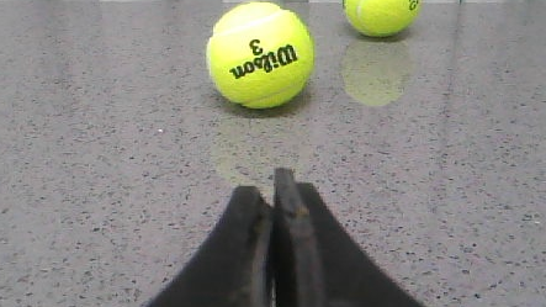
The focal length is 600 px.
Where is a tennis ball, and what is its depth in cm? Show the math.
Pixel: (260, 46)
Edge pixels: (206, 54), (313, 54)
Size in the image = 313 - 206 = 107 px
Physical size ≈ 7.0 cm
Depth = focal length * physical size / size in the image = 600 * 7.0 / 107 = 39.3 cm
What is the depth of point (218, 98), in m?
0.43
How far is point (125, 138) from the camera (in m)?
0.37
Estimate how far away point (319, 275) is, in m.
0.08
